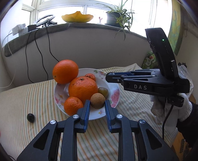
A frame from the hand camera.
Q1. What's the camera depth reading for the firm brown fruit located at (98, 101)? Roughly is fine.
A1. 108 mm

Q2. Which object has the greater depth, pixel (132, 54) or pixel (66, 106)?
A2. Pixel (132, 54)

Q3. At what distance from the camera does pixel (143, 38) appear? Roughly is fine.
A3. 474 mm

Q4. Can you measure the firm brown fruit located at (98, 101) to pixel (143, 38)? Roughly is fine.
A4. 663 mm

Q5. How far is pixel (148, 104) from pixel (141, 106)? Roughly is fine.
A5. 33 mm

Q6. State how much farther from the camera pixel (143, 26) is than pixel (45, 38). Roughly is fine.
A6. 909 mm

